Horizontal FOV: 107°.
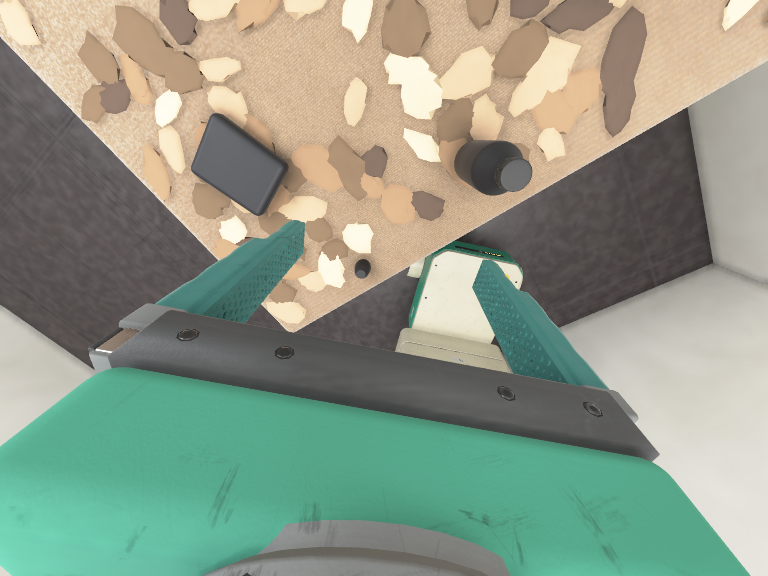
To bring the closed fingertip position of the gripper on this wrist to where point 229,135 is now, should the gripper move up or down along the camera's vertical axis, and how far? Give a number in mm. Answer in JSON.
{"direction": "up", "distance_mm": 193}

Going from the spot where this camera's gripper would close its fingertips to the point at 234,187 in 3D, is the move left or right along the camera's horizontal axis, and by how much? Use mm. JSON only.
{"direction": "left", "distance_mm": 235}

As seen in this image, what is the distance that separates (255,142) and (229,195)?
0.092 meters

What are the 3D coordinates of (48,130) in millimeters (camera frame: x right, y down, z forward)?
(-1330, -624, 1122)

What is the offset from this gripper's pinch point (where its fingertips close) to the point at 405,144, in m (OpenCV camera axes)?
(0.026, -0.189, 0.212)

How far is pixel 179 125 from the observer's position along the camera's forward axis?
1.389 ft

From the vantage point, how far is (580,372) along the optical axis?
0.106 metres

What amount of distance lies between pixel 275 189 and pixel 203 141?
11.3cm

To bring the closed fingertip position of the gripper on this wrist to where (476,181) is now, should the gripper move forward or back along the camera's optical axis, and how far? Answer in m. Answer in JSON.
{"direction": "forward", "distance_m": 0.113}

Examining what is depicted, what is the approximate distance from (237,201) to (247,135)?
9.8 centimetres

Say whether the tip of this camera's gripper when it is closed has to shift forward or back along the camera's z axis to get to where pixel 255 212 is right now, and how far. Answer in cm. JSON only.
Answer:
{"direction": "forward", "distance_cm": 24.5}

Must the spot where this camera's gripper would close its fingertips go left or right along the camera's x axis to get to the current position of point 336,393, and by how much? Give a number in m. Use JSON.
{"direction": "left", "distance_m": 0.017}

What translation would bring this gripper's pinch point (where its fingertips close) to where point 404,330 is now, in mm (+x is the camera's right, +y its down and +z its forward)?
(80, 202, 983)

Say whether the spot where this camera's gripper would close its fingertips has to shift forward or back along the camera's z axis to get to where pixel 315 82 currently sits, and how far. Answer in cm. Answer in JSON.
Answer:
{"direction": "forward", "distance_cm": 18.3}

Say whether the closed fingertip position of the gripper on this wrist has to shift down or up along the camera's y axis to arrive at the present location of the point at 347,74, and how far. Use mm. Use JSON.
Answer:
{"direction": "up", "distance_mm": 266}

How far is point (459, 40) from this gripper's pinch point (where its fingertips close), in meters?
0.343

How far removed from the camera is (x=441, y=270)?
3.526ft

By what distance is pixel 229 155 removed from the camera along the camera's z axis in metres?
0.413

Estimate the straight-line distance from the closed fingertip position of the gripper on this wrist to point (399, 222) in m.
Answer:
0.279

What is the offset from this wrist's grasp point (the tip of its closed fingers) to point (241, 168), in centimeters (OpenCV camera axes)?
(-21.8, -15.4, 21.4)
